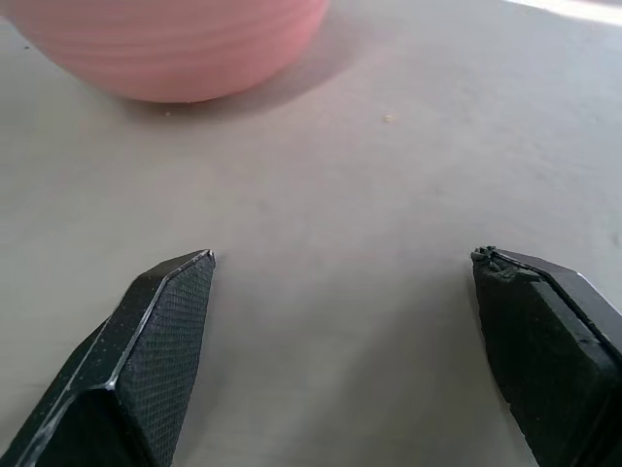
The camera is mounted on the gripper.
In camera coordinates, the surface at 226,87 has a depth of 13.6 cm.
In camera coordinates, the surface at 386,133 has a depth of 13.5 cm.
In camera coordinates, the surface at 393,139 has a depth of 13.3 cm.
